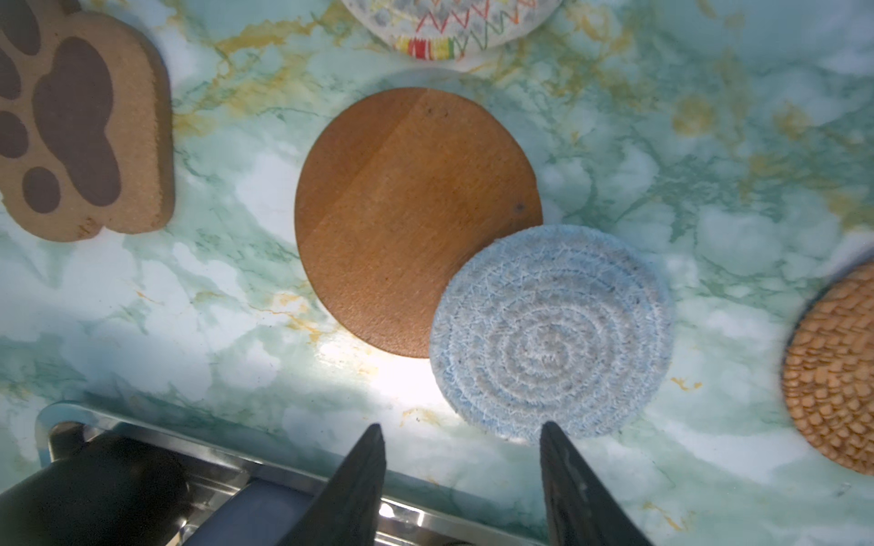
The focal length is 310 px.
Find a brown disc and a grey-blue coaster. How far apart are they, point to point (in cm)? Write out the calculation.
Brown disc: pixel (417, 184), depth ≈ 12.7 cm
Grey-blue coaster: pixel (553, 326), depth ≈ 13.2 cm
Difference across the image ≈ 8.1 cm
Depth difference = 13.2 − 12.7 = 0.5 cm
Total distance = √(difference across the image² + depth difference²) = √(8.1² + 0.5²) = 8.1 cm
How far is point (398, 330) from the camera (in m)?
0.144
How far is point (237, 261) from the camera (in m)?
0.157
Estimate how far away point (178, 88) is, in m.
0.139
